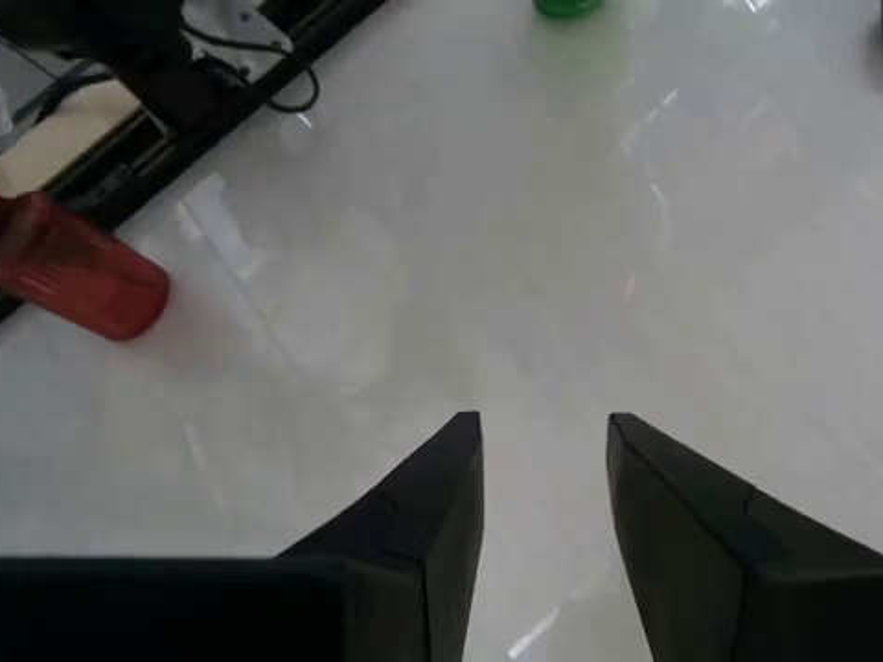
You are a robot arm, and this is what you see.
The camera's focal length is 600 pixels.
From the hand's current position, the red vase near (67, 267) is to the left.
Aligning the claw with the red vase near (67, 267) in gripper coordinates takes 256 millimetres to the left and 28 millimetres down.
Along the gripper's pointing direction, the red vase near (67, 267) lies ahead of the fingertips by 237 millimetres.
